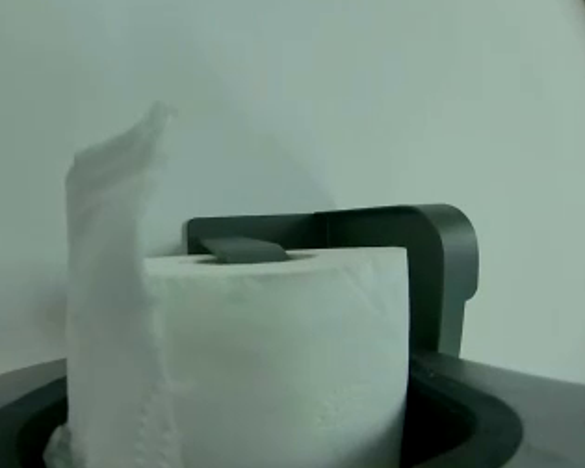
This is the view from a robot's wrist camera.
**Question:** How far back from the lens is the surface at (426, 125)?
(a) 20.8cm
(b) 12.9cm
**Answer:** a

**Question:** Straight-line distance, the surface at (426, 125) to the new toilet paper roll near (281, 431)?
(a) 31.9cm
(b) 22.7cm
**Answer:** b

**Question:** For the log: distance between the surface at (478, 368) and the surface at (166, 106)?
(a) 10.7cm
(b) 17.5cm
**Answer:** b

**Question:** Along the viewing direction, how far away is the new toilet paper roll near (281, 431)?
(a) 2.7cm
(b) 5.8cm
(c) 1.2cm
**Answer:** b

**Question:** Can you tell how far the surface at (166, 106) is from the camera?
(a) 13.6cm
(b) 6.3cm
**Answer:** a

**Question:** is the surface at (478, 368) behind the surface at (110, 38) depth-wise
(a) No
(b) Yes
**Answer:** a

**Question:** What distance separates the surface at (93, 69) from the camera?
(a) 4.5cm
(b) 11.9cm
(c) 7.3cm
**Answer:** b

